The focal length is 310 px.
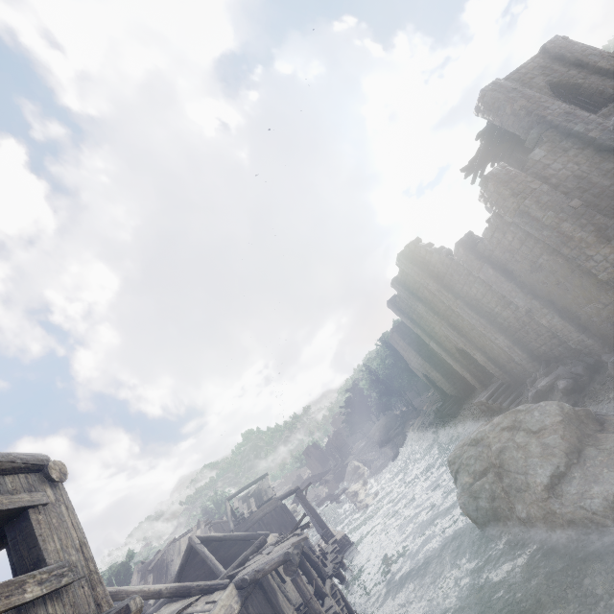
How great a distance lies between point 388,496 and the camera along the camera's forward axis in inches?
1266

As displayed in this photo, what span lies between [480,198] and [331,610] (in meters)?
18.9

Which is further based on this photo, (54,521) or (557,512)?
(557,512)

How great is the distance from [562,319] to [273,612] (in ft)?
63.8

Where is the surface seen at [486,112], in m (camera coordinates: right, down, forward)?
(9.77, -10.55, 16.67)

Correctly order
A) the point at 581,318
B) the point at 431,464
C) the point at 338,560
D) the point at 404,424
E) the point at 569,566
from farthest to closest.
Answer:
the point at 404,424 → the point at 431,464 → the point at 338,560 → the point at 581,318 → the point at 569,566

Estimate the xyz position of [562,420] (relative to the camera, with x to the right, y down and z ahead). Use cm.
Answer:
(917, 408, 1101)

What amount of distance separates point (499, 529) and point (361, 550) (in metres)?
16.3

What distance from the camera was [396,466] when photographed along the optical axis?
40156 millimetres

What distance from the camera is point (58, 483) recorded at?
5.43 metres

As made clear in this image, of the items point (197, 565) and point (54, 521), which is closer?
point (54, 521)

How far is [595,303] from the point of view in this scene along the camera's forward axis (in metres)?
14.0

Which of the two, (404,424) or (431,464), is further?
(404,424)

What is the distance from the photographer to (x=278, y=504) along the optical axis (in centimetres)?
2911

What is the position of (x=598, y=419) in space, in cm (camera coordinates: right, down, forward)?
(1022, 396, 1077)

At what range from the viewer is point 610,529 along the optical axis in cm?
879

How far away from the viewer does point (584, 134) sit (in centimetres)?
1383

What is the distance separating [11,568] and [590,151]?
22419 millimetres

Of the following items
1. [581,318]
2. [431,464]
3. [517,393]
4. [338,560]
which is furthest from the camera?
[431,464]

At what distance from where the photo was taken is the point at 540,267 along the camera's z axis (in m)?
15.0

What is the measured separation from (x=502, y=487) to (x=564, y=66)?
21255 mm

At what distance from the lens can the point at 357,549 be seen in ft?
83.9

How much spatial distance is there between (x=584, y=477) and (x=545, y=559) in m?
3.29
